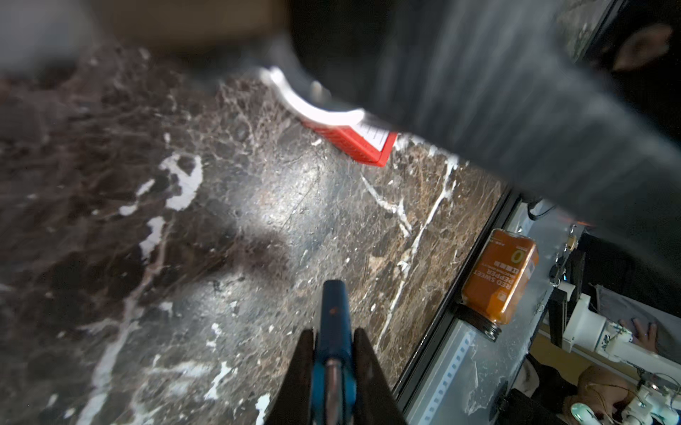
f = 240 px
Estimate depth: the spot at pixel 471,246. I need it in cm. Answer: 25.9
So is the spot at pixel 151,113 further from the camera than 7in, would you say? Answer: No.
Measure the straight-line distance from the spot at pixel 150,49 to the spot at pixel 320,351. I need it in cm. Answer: 10.6
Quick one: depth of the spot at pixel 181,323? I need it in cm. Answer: 10.2
